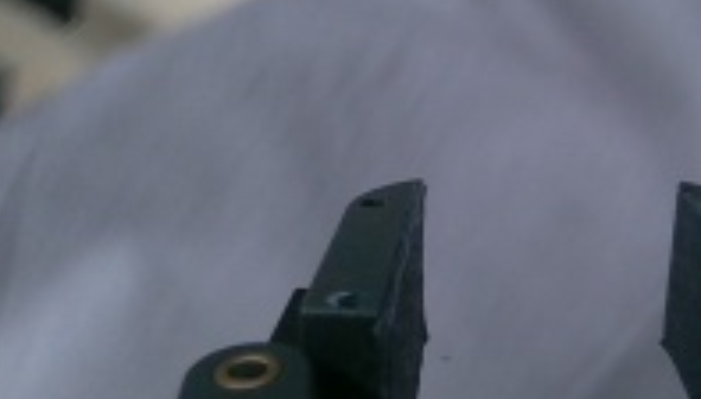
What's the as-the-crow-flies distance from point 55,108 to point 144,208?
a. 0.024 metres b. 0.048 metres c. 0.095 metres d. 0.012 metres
b
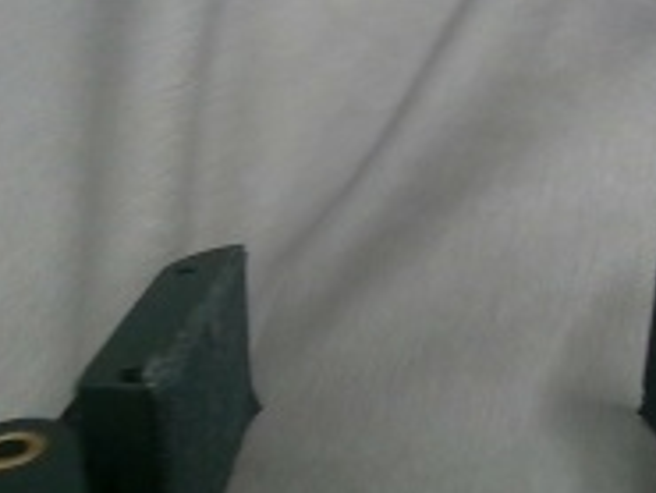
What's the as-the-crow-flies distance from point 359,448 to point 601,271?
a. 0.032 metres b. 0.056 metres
b
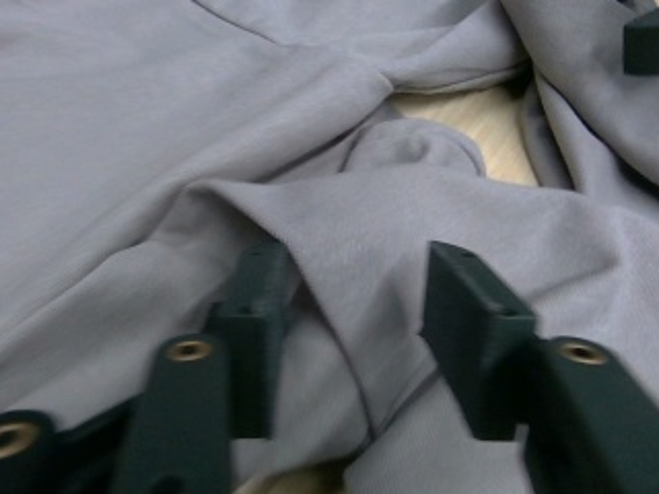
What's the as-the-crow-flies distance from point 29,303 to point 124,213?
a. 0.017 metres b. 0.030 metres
b
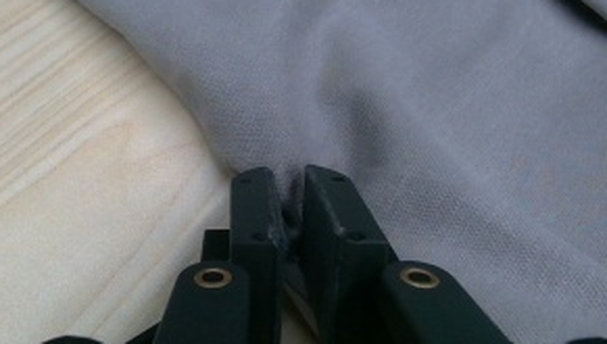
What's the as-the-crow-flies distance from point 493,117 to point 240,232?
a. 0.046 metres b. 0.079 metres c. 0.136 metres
b
